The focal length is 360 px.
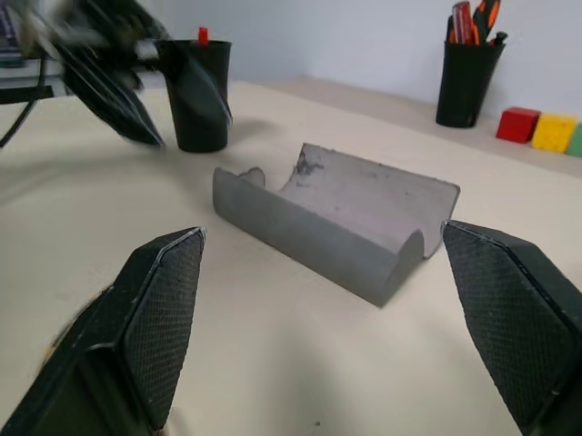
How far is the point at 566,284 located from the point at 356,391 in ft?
0.39

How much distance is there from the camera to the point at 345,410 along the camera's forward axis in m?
0.15

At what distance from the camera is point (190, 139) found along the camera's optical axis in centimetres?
41.0

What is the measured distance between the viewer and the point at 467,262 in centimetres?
8.7

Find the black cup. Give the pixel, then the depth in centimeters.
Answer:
[199,138], 41.0 centimeters

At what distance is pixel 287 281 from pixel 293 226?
1.46 inches

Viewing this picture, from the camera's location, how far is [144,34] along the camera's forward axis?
0.22m

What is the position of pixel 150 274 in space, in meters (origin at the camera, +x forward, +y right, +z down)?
(0.068, -0.026, 0.011)

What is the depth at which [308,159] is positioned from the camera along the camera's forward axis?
340mm

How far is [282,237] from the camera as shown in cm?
25.1

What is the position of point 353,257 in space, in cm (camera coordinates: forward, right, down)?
(21.4, 3.8, 2.5)

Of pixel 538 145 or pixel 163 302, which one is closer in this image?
pixel 163 302

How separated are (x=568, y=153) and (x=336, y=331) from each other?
17.50 inches

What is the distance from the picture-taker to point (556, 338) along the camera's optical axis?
0.193ft

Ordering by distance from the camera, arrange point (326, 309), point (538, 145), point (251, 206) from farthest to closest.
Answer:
point (538, 145), point (251, 206), point (326, 309)

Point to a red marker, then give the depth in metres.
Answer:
[201,35], 0.358 metres

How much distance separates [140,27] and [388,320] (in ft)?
0.75

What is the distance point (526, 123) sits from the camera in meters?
0.48

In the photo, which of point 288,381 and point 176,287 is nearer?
point 176,287
